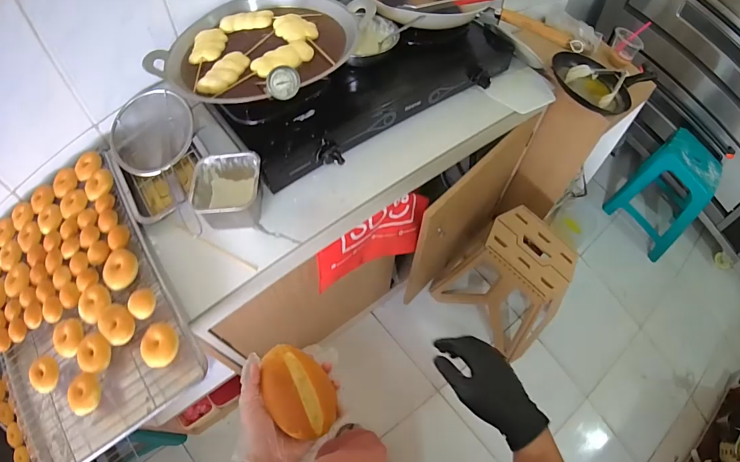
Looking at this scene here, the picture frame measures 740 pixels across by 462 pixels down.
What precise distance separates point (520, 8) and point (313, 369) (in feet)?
3.352

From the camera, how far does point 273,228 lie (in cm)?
71.4

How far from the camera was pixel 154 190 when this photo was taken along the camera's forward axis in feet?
2.465

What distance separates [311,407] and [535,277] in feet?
2.658

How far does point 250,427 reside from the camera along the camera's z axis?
16.09 inches

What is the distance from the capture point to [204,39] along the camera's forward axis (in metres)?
0.694

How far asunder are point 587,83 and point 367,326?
976 mm

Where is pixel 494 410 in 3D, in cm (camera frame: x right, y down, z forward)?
(13.4, 18.7, 39.4)

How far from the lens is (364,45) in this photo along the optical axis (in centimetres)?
81.9

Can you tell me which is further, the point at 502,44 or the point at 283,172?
the point at 502,44

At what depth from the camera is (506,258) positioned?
1077 millimetres

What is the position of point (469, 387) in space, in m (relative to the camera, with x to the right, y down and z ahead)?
(0.109, 0.166, 0.412)

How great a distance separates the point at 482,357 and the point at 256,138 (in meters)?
0.540

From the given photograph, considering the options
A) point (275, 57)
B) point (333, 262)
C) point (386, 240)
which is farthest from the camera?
point (386, 240)

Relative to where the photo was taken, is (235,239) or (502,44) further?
(502,44)

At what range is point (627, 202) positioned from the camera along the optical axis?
1.612 meters

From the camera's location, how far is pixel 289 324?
0.926 m

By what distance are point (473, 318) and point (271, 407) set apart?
3.612 feet

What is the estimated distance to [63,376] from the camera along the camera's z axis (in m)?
0.548

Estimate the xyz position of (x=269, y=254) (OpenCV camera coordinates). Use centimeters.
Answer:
(-17.3, 3.9, 70.1)

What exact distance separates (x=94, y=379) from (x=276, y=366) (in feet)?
1.114

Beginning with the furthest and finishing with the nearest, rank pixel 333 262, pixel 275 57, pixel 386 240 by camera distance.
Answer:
pixel 386 240
pixel 333 262
pixel 275 57
